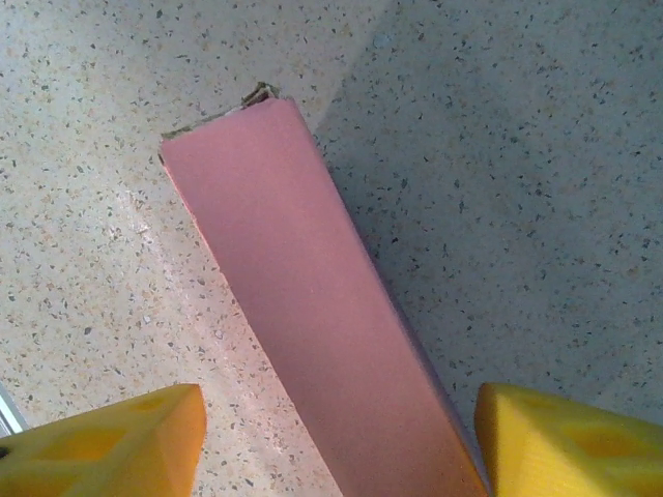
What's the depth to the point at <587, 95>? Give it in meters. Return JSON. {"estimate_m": 0.197}
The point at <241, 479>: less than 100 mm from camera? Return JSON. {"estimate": false}
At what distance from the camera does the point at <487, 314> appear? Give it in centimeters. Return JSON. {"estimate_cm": 20.9}
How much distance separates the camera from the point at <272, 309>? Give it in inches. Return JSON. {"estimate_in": 3.3}
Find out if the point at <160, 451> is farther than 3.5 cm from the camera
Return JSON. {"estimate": true}
